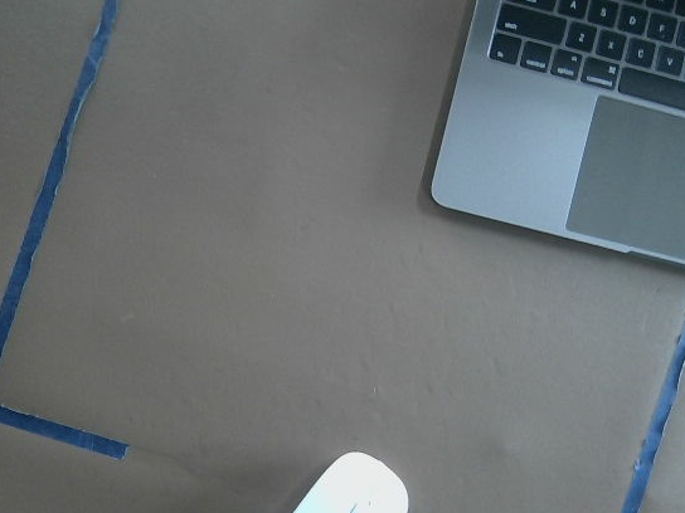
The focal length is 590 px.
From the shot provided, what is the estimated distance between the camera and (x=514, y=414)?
0.36 metres

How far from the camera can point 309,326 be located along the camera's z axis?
351 mm

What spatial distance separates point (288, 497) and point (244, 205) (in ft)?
0.58

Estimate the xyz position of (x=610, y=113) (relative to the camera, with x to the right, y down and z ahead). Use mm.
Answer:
(163, -87, 362)

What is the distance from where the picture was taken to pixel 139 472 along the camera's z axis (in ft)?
1.12

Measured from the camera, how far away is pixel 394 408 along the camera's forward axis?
0.35 m

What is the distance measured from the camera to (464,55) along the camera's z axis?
356 mm

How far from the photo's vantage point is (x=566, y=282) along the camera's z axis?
36.3cm

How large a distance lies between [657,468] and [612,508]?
0.124 ft

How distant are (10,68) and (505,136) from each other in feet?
0.97

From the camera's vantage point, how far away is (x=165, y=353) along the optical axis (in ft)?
1.13

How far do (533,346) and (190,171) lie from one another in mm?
233

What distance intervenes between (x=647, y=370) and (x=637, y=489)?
0.07m

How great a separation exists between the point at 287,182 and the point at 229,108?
0.184ft

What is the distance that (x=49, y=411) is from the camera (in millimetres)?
340

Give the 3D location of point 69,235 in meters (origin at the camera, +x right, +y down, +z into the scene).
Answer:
(-0.161, -0.012, 0.342)

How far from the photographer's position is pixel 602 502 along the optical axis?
1.184ft

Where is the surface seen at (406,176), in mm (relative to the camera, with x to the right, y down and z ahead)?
(39, -48, 357)
